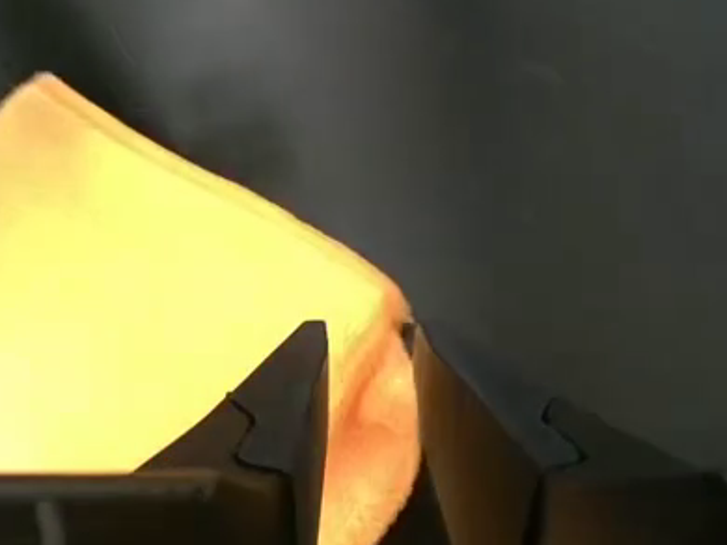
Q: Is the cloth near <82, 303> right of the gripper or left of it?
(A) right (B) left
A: B
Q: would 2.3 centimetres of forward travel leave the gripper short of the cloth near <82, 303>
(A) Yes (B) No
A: A
